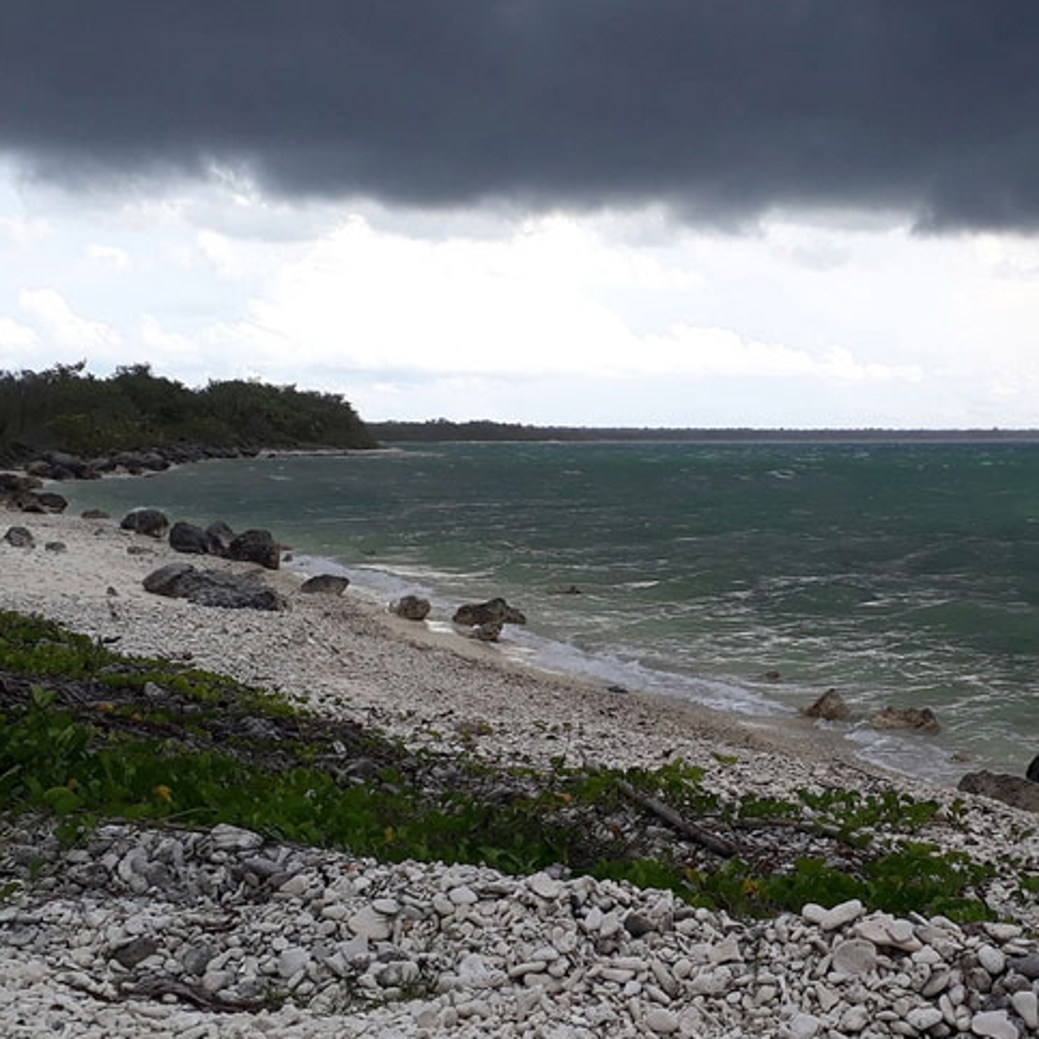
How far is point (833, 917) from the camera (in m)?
7.023
